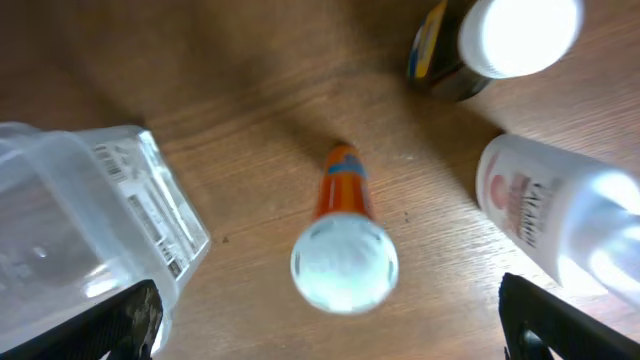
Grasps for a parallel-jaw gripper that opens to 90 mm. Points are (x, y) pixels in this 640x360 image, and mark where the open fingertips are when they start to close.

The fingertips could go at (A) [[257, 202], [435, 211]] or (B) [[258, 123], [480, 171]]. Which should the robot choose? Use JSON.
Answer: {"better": "A", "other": "misses"}

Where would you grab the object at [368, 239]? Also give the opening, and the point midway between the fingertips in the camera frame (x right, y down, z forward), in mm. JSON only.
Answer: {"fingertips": [[272, 230], [417, 232]], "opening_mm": 58, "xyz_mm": [11, 21, 130]}

